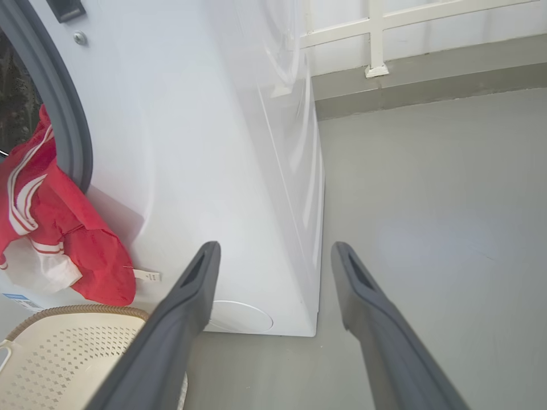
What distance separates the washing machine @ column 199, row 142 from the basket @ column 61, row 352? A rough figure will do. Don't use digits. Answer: Nineteen inches
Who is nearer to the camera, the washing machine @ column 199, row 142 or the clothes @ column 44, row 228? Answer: The washing machine
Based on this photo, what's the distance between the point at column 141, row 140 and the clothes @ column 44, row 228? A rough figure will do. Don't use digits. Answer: Six inches
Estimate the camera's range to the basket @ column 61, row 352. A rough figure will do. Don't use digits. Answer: Seventeen inches
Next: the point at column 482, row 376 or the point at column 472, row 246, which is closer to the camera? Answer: The point at column 482, row 376
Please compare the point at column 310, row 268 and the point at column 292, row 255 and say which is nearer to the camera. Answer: The point at column 292, row 255
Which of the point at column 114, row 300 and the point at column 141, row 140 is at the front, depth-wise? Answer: The point at column 141, row 140
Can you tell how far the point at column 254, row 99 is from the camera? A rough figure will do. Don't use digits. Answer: Seven inches
